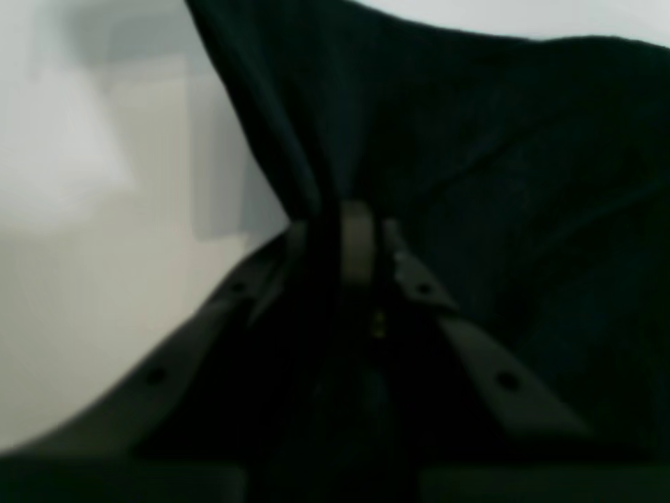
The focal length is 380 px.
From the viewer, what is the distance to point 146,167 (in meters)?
0.12

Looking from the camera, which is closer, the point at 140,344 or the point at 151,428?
the point at 151,428

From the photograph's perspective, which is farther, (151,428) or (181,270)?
(181,270)

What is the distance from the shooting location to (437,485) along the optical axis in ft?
0.13

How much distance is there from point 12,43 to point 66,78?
0.83 inches

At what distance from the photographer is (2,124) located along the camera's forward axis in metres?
0.12

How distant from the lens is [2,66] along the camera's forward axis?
4.75 inches

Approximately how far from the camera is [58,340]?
10.9 cm

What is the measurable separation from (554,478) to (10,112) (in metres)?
0.16

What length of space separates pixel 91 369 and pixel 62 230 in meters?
0.04

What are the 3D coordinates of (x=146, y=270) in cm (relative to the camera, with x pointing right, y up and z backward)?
(-5.7, -0.6, -11.5)

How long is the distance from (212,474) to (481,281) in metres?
0.12

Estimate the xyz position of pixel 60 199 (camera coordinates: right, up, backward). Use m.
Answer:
(-0.084, 0.016, -0.116)

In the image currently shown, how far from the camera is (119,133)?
0.399ft

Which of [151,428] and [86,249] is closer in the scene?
[151,428]

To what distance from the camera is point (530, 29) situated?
0.559ft

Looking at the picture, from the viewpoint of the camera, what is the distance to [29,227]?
0.11 meters
